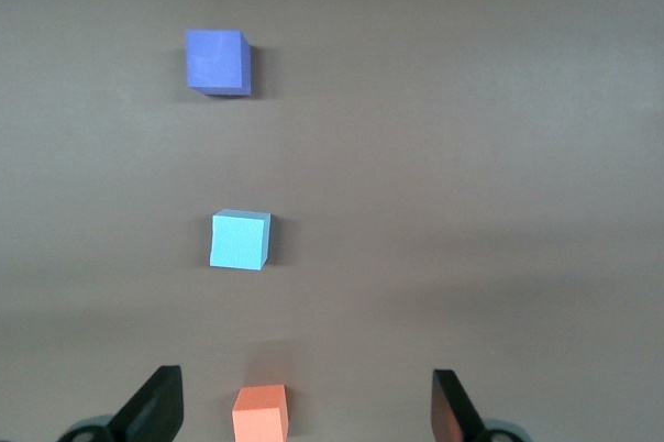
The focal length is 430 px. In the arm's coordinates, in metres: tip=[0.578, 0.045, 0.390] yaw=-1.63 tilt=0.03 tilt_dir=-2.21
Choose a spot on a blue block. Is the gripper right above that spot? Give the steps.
Blue block: at (218, 52)
Going straight down, the gripper lands at: (319, 229)
Gap right in the image ≈ -0.106 m
Gap up in the image ≈ 0.208 m
Image right, in the arm's axes = (cos(yaw), sin(yaw)) = (cos(-1.63), sin(-1.63)) = (-0.059, -0.998)
Image up, in the arm's axes = (-sin(yaw), cos(yaw)) = (0.998, -0.059)
Move = gap right × image right + gap up × image up = -0.106 × (-0.059, -0.998) + 0.208 × (0.998, -0.059) = (0.214, 0.094) m
Target = tip + move = (0.578, 0.045) + (0.214, 0.094) = (0.792, 0.139) m
Length of the move = √(0.214² + 0.094²) = 0.234 m
Lined up (within 0.02 m)? 0.234 ≥ 0.02, so no
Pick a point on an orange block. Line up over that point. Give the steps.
Orange block: at (259, 413)
Going straight down, the gripper lands at: (319, 229)
Gap right in the image ≈ -0.081 m
Gap up in the image ≈ -0.229 m
Image right, in the arm's axes = (cos(yaw), sin(yaw)) = (cos(-1.63), sin(-1.63)) = (-0.059, -0.998)
Image up, in the arm's axes = (-sin(yaw), cos(yaw)) = (0.998, -0.059)
Move = gap right × image right + gap up × image up = -0.081 × (-0.059, -0.998) + (-0.229) × (0.998, -0.059) = (-0.224, 0.094) m
Target = tip + move = (0.578, 0.045) + (-0.224, 0.094) = (0.354, 0.139) m
Length of the move = √((-0.224)² + 0.094²) = 0.243 m
Lined up before the move (within 0.02 m)? 0.243 ≥ 0.02, so no
